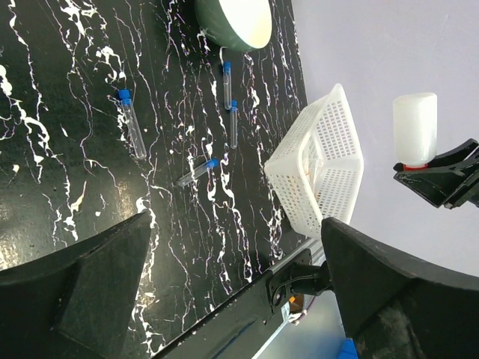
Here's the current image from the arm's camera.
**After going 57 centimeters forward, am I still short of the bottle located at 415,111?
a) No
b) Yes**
a)

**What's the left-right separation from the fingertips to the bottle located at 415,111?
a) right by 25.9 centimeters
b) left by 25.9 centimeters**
a)

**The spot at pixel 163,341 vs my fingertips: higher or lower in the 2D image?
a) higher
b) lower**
b)

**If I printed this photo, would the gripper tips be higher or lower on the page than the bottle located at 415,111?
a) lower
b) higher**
a)

